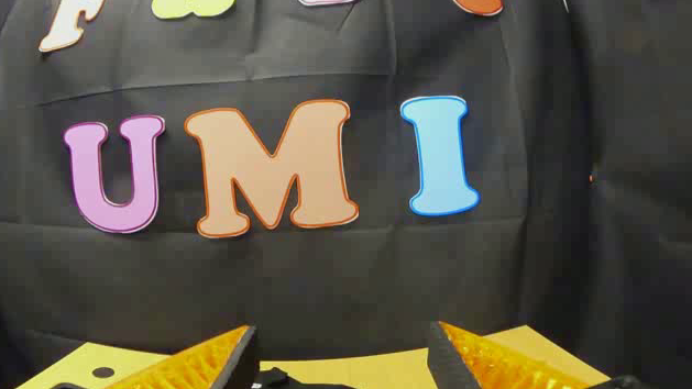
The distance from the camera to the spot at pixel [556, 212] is 0.861 m.
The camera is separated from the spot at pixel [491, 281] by 0.828 m.
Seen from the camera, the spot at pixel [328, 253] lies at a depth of 0.784 m.
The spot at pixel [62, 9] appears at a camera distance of 0.669 m.
